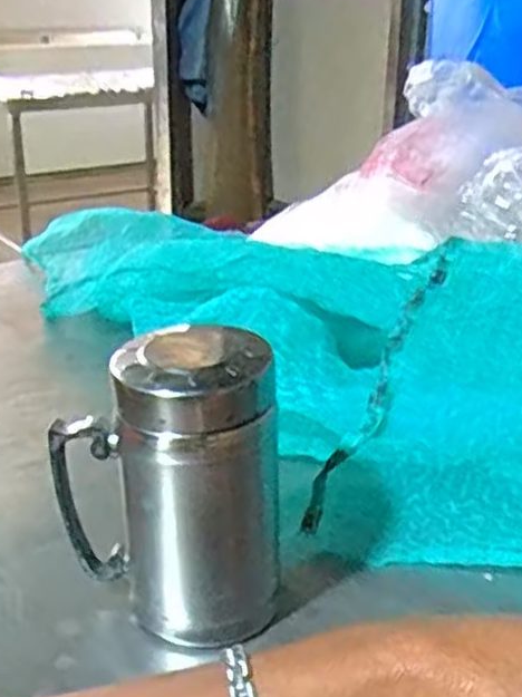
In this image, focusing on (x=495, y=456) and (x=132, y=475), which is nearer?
(x=132, y=475)

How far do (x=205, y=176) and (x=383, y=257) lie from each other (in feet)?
4.455

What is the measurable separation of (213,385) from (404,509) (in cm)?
17.4

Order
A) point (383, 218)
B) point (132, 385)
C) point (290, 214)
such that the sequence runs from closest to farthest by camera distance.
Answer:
point (132, 385), point (383, 218), point (290, 214)

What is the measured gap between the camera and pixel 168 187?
2057mm

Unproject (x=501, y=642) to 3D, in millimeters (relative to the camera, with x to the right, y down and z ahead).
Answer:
(79, 98, 280)

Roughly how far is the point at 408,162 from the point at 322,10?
3.488 feet

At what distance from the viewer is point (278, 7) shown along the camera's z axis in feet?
6.425

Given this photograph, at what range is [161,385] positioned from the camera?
35.7 centimetres

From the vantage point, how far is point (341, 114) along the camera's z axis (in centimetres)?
169.4

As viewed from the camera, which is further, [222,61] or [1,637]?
[222,61]

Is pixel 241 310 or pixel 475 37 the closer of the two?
pixel 241 310

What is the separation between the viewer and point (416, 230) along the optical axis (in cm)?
79.3

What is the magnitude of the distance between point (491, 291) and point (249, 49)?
60.47 inches

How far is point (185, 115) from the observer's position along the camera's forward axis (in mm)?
1983

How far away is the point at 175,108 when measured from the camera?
1967mm

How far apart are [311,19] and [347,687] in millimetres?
1754

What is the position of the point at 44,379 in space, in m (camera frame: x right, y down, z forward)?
(-0.184, 0.027, 0.692)

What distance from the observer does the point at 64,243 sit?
2.968 feet

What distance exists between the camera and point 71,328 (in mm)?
776

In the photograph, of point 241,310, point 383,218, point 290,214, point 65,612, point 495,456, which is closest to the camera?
point 65,612

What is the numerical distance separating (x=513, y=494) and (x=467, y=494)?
2.6 centimetres

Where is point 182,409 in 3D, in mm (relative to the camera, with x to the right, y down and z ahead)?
(-35, 27, 363)
